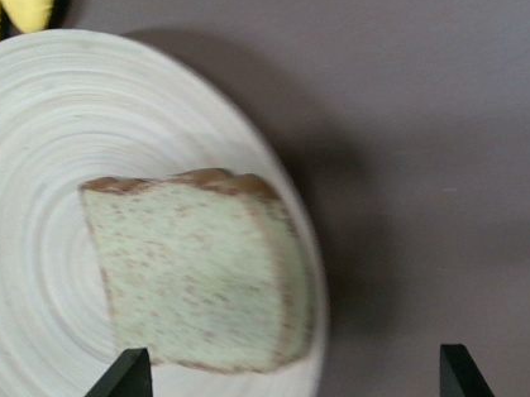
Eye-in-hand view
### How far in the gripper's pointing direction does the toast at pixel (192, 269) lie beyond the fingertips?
10.4 centimeters forward.

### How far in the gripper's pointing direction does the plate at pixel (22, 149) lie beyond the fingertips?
15.5 centimeters forward.

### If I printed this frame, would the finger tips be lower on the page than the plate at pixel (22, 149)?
Yes.

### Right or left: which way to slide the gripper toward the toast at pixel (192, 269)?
I'd say left.

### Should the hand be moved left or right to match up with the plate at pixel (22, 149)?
That's left.

